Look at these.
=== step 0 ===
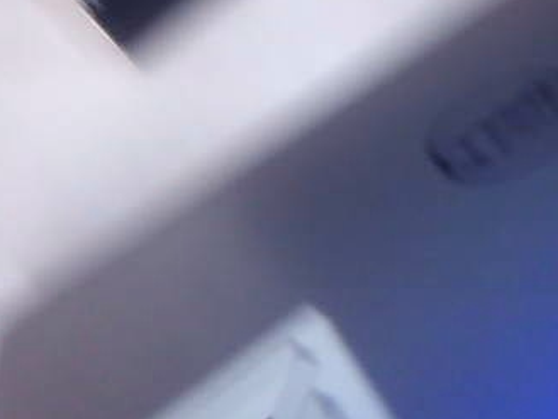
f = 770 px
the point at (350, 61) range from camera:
11.8 inches.
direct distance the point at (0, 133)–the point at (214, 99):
3.2 inches.
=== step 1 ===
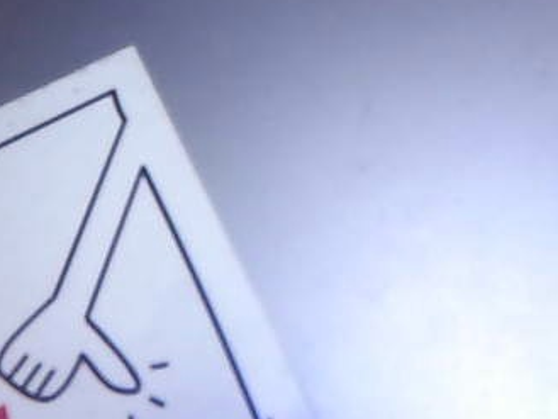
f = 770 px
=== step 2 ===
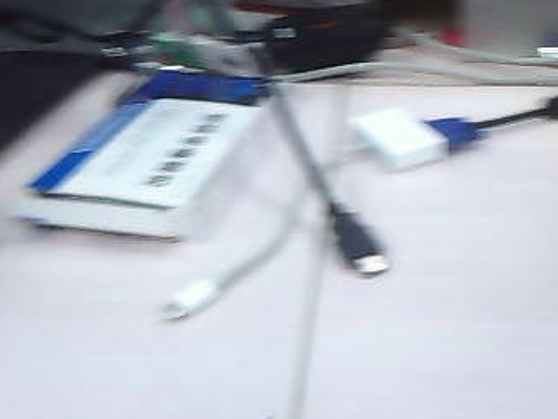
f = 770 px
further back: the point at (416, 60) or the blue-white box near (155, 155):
The point at (416, 60).
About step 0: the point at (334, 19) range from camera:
11.9 inches.
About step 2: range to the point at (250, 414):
12.8 inches.
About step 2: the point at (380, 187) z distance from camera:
18.5 inches.
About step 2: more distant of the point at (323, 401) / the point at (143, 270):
The point at (143, 270).
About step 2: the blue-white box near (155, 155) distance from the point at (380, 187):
5.5 inches.
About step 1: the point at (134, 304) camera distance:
4.9 inches.
